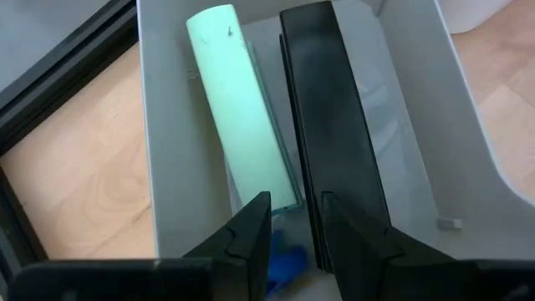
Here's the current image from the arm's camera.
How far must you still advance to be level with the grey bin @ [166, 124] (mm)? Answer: 21 mm
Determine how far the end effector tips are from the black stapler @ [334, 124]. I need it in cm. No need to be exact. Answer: 4 cm
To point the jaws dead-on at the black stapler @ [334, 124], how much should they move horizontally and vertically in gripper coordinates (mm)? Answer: right by 19 mm; up by 25 mm
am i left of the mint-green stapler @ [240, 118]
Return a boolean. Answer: false
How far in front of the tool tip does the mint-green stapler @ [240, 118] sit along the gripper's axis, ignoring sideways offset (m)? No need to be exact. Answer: 0.04 m
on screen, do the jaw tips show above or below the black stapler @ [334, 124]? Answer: below
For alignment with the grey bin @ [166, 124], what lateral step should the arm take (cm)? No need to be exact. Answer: left by 6 cm
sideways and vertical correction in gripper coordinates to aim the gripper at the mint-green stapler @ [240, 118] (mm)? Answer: left by 25 mm; up by 25 mm
